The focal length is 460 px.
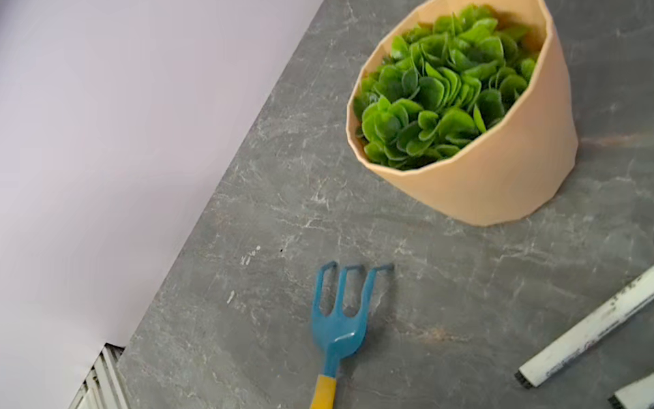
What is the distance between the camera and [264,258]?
1.841ft

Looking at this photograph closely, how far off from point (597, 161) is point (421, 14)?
0.527 ft

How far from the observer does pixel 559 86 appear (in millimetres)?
325

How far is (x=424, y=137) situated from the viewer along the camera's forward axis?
1.086ft

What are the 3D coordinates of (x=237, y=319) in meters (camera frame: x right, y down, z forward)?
(-0.111, 0.133, 0.545)

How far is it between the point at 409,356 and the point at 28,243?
1.732 feet

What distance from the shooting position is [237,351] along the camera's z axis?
1.715 feet

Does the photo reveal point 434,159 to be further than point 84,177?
No

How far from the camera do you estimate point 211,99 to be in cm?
68.3

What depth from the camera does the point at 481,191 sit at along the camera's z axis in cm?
34.4

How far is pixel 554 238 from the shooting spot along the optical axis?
0.38 metres

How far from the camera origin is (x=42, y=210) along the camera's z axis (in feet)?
1.90

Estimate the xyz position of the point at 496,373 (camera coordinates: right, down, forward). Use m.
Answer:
(0.117, 0.116, 0.357)

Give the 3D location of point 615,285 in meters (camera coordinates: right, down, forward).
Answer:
(0.180, 0.053, 0.343)

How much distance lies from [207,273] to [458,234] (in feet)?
1.12

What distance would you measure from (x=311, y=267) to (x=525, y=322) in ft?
0.70

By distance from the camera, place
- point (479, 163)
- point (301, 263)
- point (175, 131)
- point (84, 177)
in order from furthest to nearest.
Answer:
point (175, 131) → point (84, 177) → point (301, 263) → point (479, 163)

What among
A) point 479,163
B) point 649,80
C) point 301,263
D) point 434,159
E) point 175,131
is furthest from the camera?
point 175,131

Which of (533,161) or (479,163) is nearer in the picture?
(479,163)

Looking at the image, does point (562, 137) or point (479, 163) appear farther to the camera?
point (562, 137)

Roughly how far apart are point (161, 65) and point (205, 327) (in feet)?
1.13

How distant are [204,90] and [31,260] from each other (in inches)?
13.62

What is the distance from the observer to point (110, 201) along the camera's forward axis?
0.63 m
